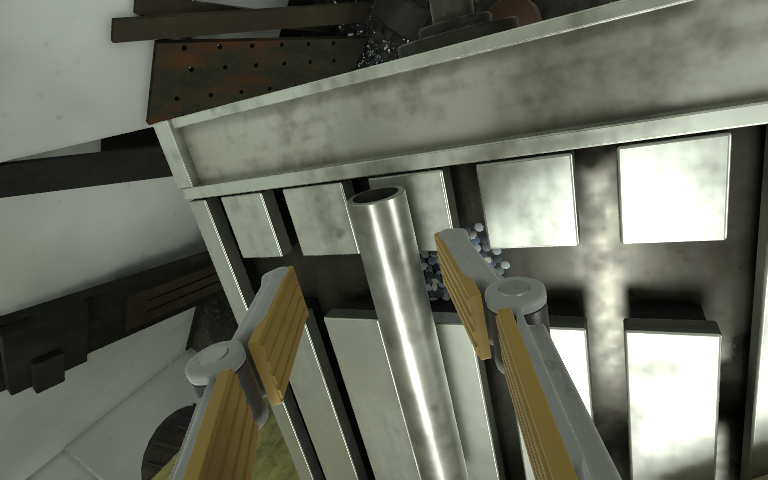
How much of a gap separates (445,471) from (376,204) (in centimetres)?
16.6

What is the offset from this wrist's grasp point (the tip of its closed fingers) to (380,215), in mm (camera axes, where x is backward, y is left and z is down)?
(-28, -4, -32)

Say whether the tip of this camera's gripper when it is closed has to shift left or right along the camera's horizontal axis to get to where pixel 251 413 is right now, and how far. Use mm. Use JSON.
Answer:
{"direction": "left", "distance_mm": 33}

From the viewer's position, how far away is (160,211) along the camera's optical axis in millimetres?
1373

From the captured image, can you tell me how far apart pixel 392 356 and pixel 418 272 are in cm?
5.0

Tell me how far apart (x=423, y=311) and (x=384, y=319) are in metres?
0.020

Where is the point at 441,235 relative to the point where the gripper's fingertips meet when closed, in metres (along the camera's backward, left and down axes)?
(-0.005, -0.029, -0.023)

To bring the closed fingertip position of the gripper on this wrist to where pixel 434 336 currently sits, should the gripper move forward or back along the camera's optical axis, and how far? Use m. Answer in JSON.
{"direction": "forward", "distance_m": 0.060}

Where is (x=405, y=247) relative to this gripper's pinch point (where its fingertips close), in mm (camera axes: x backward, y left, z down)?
(-36, -16, -17)

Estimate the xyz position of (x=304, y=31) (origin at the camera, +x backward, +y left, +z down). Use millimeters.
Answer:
(-1281, 234, -614)

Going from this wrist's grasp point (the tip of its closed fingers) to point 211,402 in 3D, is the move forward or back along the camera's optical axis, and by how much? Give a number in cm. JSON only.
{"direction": "back", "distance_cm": 6.3}

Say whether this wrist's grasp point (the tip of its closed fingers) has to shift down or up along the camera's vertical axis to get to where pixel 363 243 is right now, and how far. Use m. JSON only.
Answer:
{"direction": "up", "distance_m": 0.019}

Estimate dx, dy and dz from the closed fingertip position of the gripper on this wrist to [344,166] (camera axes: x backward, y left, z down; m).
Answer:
(-0.057, 0.015, -0.059)

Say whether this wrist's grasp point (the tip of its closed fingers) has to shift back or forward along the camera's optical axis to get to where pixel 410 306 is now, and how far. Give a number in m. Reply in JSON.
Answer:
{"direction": "forward", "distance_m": 0.045}

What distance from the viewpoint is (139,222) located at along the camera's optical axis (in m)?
1.316

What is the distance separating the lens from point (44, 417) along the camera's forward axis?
4.839 feet

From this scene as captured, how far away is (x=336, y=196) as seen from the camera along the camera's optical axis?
238 mm

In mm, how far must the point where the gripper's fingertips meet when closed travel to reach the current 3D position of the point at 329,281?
133

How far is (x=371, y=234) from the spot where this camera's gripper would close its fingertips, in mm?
40

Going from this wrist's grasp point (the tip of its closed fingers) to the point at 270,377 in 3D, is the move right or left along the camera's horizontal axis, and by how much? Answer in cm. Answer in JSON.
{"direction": "left", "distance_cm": 3.0}
